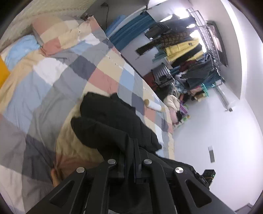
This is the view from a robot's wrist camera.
further back: the crowded clothes rack seen at (x=188, y=54) or the patchwork quilt seen at (x=49, y=79): crowded clothes rack
foreground pick, the spot at pixel (x=173, y=117) vs the spot at pixel (x=169, y=131): spot at pixel (x=169, y=131)
more remote of the spot at pixel (x=206, y=125) and the spot at pixel (x=107, y=29): spot at pixel (x=206, y=125)
dist the patchwork quilt seen at (x=49, y=79) to the spot at pixel (x=173, y=117) (meters): 2.24
the spot at pixel (x=95, y=157) or the spot at pixel (x=176, y=64) in front: spot at pixel (x=95, y=157)
